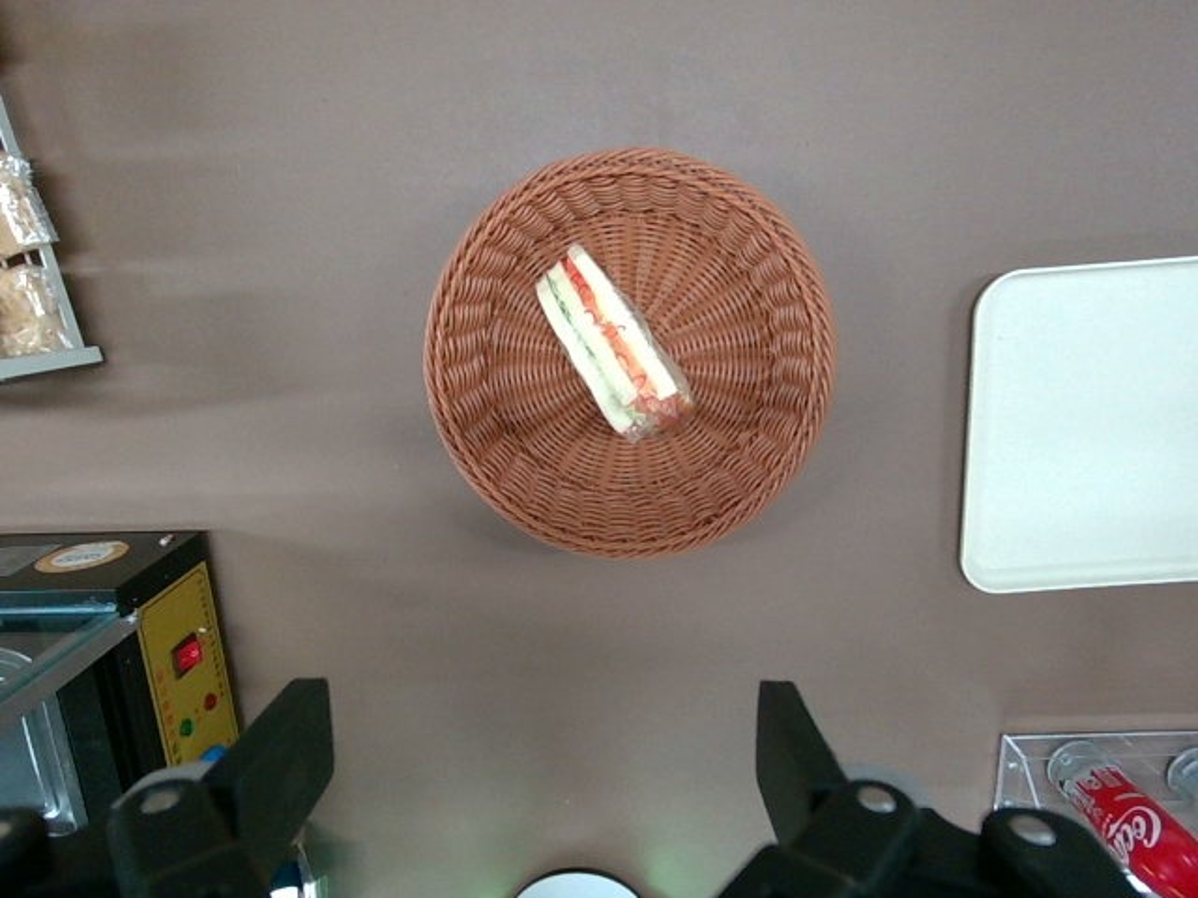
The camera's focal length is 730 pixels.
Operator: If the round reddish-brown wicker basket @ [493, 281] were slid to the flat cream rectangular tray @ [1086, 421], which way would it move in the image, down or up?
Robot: down
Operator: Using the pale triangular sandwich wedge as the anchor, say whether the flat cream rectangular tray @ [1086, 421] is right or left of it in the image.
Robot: right
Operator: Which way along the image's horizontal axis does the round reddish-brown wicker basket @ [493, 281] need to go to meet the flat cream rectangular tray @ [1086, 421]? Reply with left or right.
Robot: right
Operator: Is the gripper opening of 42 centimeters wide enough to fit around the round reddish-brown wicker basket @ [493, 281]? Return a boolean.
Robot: True
